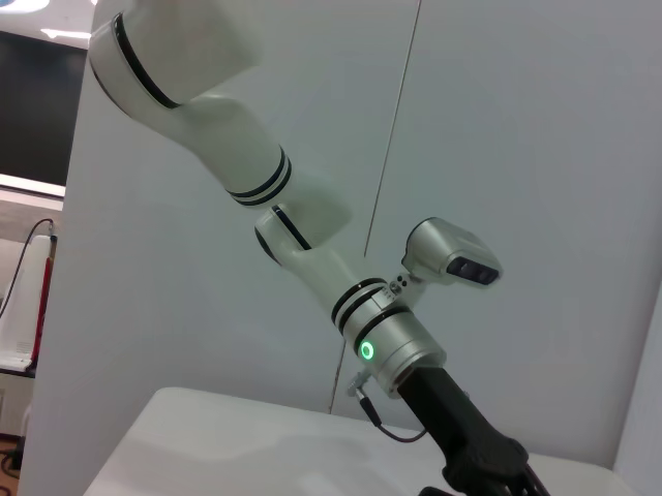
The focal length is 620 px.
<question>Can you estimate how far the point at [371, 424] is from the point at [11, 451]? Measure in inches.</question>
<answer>61.4in.</answer>
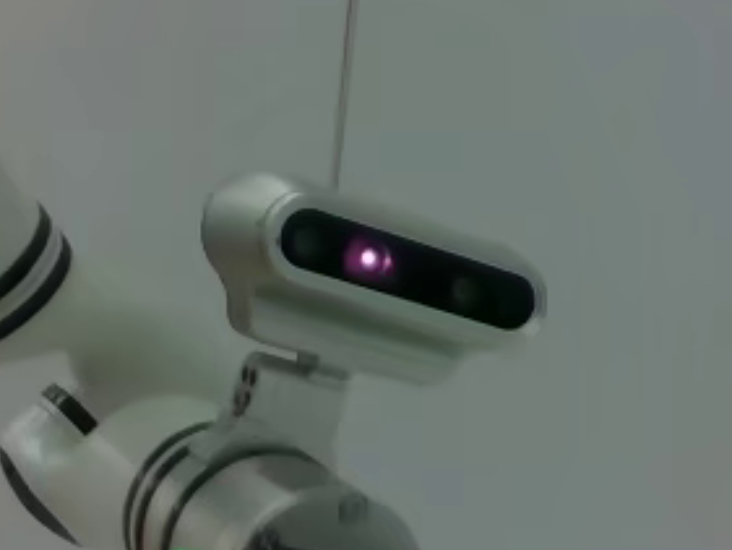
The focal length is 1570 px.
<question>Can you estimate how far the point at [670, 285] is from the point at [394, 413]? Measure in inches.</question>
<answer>6.1in.</answer>
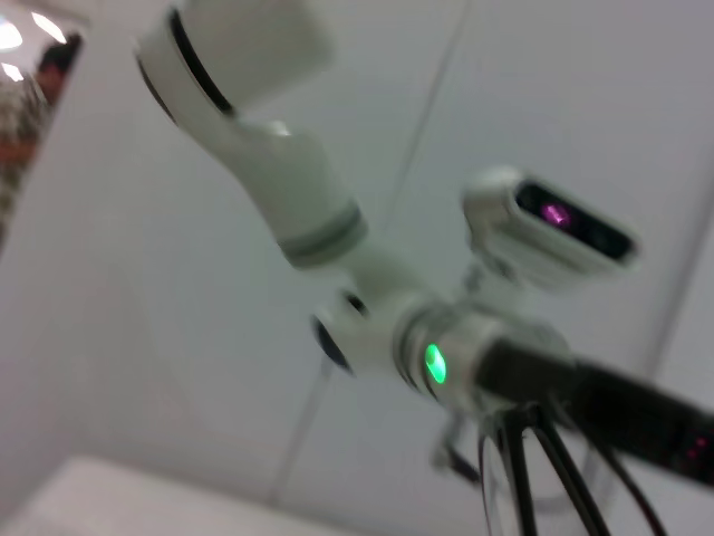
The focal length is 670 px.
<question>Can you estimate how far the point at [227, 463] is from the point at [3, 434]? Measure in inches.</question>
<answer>9.0in.</answer>
